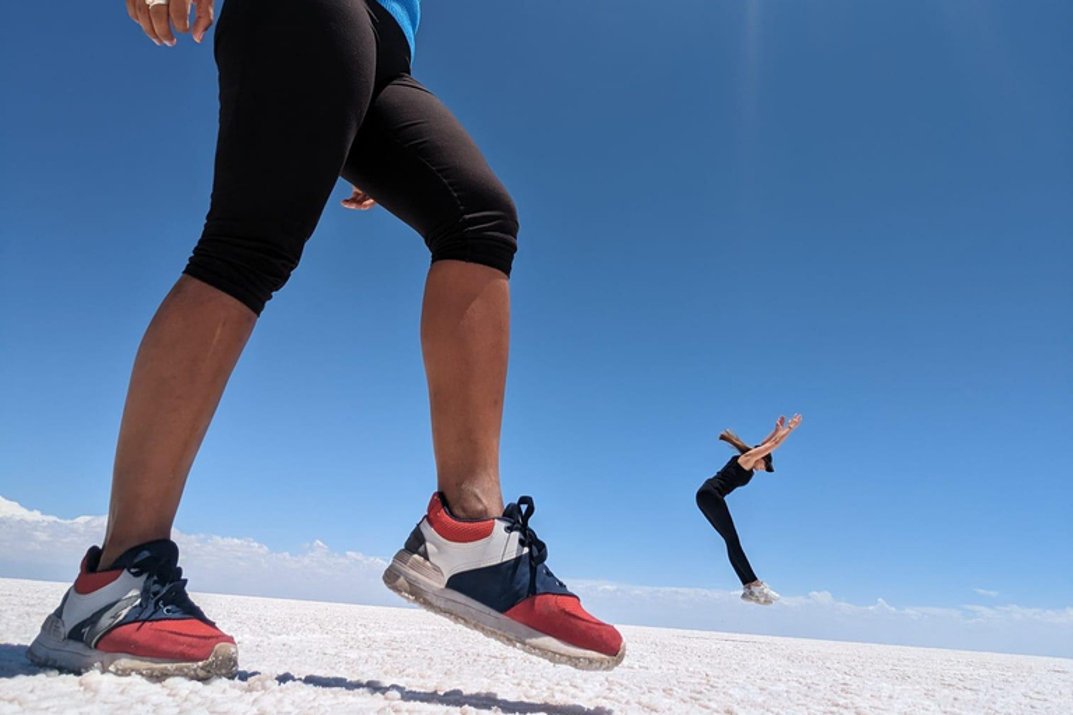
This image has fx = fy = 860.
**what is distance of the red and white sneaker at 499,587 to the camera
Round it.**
Around 85 cm.

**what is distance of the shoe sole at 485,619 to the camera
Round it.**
Around 85 cm.

